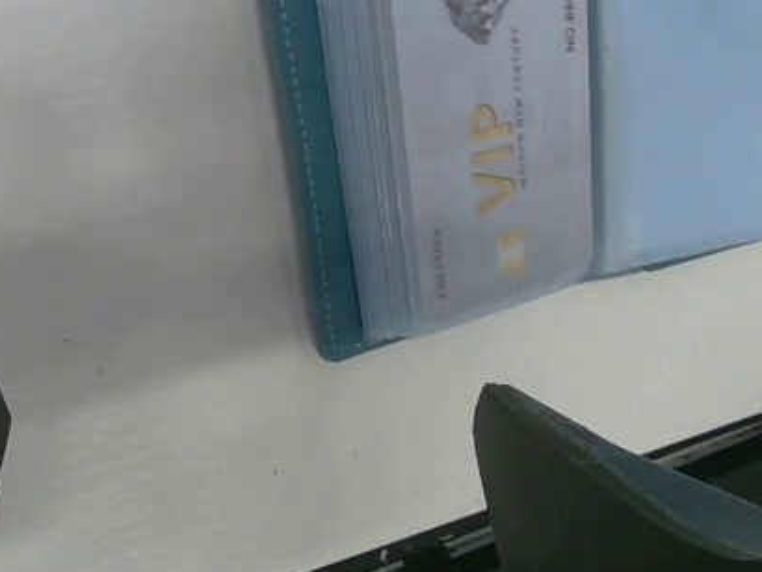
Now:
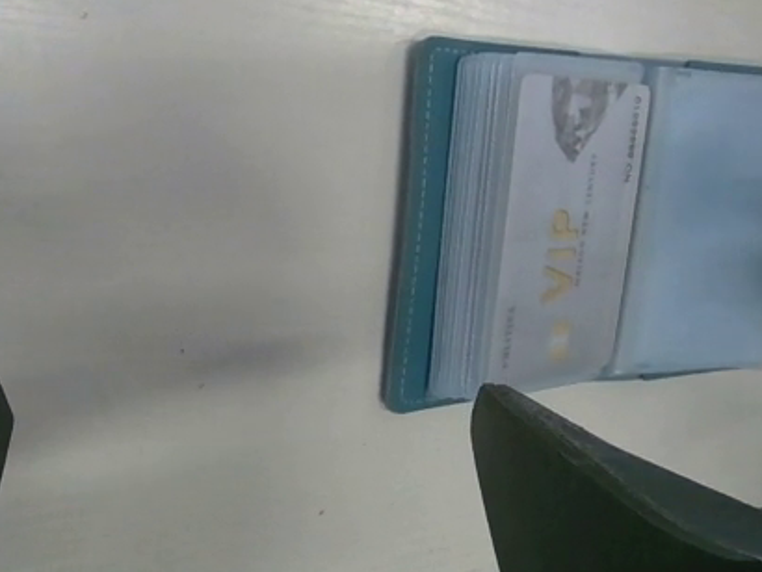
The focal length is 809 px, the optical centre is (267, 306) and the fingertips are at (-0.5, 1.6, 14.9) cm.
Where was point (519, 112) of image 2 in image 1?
[393, 4]
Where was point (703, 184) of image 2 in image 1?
[683, 29]
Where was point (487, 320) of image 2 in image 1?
[408, 250]
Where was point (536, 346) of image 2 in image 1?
[480, 266]
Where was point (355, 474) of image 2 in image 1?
[307, 429]
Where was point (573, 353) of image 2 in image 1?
[535, 263]
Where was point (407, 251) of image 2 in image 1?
[303, 188]
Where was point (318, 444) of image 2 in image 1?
[254, 407]
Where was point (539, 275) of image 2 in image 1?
[468, 186]
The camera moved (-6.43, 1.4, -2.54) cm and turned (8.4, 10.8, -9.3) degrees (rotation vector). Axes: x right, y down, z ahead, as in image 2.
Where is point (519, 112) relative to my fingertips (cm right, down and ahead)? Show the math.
In image 1: (393, 4)
Lens distortion: small
Without the rotation = (393, 4) rotated by (-8.4, -10.8, 9.3) degrees = (273, 147)
Shift in x = 273 - 519 = -246 px
Pixels from centre = 273 - 267 = 6 px
Depth = (focal length * move right - pixels from centre * move ahead) / shift = (809 * (-6.43) - 6 * (-2.54)) / (-246) = (-5201.87 - (-15.24)) / (-246) = -5186.63 / (-246) = 21.1 cm
Right of the camera = (x - centre x) * depth / focal length = (519 - 267) * 21.1 / 809 = 6.6 cm
Down from the camera = (y - centre y) * depth / focal length = (112 - 306) * 21.1 / 809 = -5.1 cm
From the fingertips = (right, down, depth) - fingertips = (6.6, -5.1, 21.1) - (-0.5, 1.6, 14.9) = (7.1, -6.7, 6.2) cm
If I closed now, would that point be between the fingertips? no
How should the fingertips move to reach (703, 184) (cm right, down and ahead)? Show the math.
In image 1: (683, 29)
Lens distortion: small
Without the rotation = (683, 29) rotated by (-8.4, -10.8, 9.3) degrees = (521, 222)
Shift in x = 521 - 703 = -182 px
Pixels from centre = 521 - 267 = 254 px
Depth = (focal length * move right - pixels from centre * move ahead) / shift = (809 * (-6.43) - 254 * (-2.54)) / (-182) = (-5201.87 - (-645.16)) / (-182) = -4556.71 / (-182) = 25.0 cm
Right of the camera ≈ 13.6 cm
Down from the camera ≈ -3.8 cm
From the fingertips = (right, down, depth) - fingertips = (13.6, -3.8, 25.0) - (-0.5, 1.6, 14.9) = (14.1, -5.4, 10.1) cm
If I closed now, would that point be between the fingertips? no
